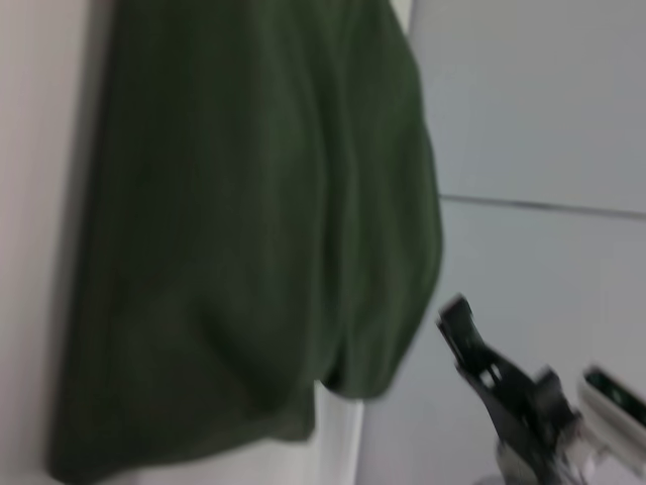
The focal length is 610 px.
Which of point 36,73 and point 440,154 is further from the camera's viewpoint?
point 440,154

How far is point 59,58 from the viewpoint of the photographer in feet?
0.427

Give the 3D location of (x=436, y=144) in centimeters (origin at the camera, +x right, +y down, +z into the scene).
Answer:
(15.5, -13.1, 79.2)

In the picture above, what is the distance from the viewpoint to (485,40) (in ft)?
2.618

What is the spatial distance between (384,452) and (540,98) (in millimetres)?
481

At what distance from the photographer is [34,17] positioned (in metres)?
0.122

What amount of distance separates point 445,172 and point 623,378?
1.044 feet

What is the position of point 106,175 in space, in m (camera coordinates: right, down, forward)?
(-0.051, -0.017, 0.150)

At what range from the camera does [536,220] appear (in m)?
0.757

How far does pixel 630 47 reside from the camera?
0.760 meters

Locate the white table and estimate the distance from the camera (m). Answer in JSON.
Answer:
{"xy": [525, 130], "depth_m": 0.773}

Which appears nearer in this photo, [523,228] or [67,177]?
[67,177]

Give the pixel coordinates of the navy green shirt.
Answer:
(242, 231)

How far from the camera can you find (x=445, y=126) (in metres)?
0.794

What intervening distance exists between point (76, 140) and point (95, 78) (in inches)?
0.63

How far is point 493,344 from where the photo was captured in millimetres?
749

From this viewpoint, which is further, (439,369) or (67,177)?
(439,369)

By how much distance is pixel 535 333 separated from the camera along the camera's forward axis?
29.17 inches

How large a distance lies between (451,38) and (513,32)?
0.251 feet
